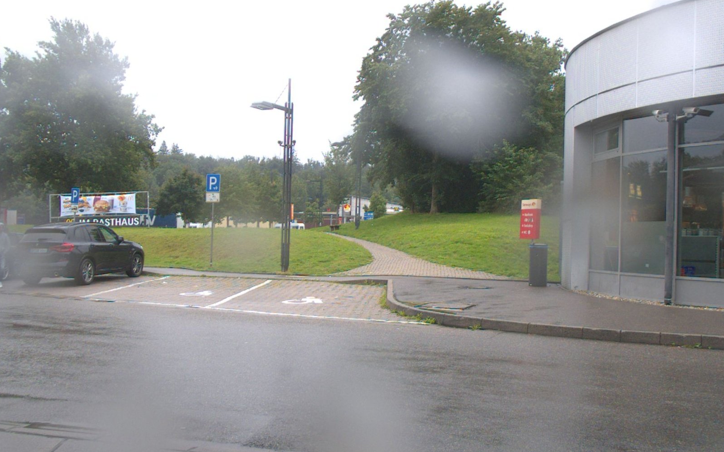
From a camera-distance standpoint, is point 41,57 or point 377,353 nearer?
point 377,353

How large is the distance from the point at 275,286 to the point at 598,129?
8.70 metres

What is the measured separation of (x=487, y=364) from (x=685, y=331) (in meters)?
3.53

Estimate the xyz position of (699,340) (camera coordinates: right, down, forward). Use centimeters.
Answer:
(447, 144, 974)

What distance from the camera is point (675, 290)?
13.9 meters

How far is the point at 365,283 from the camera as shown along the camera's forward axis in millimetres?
19050

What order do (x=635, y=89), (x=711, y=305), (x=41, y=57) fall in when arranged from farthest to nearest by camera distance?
(x=41, y=57) → (x=635, y=89) → (x=711, y=305)

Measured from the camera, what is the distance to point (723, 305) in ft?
43.7

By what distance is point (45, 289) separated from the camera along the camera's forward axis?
19.0m

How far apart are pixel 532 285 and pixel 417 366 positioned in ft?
32.3

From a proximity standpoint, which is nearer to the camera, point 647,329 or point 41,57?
point 647,329

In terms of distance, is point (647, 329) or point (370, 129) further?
point (370, 129)

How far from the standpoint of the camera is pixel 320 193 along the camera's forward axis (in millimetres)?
75133

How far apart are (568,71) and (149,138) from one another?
42.1m

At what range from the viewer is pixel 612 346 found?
9.67 meters

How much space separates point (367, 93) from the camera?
4380cm

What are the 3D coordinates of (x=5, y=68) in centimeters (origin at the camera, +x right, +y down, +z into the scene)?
(-2650, -1115, 5364)

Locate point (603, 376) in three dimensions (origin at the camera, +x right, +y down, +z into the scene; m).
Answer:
(2.54, 1.51, 7.74)

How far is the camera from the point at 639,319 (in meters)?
11.2

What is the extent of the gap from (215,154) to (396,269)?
7611 mm

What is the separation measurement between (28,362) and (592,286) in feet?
41.3

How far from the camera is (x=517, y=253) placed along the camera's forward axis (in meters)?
28.2

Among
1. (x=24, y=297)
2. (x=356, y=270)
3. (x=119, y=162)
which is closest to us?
(x=24, y=297)
